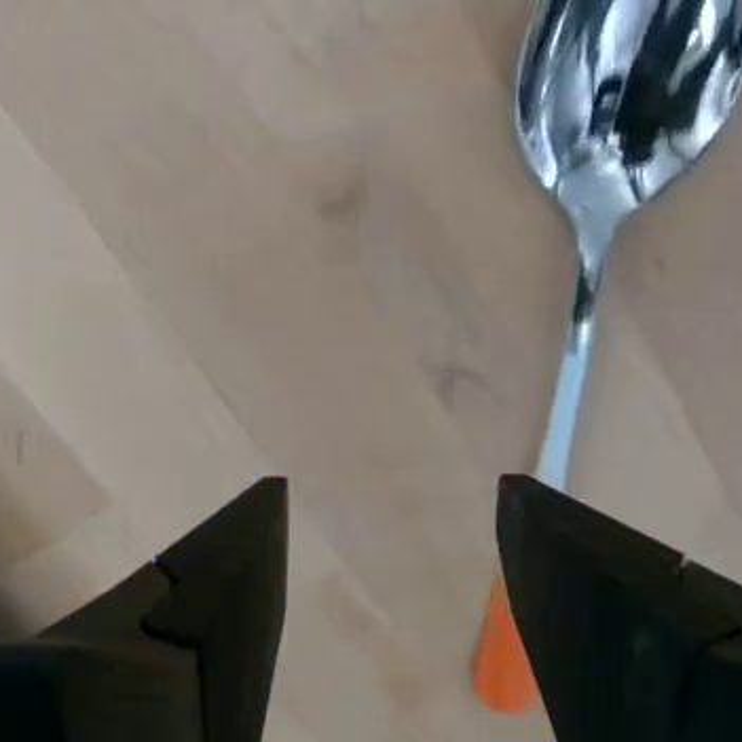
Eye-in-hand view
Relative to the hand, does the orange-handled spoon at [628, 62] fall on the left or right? right
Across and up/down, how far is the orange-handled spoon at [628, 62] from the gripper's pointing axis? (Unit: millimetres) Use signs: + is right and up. [44, 67]
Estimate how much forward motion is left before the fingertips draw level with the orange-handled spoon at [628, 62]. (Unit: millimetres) 38
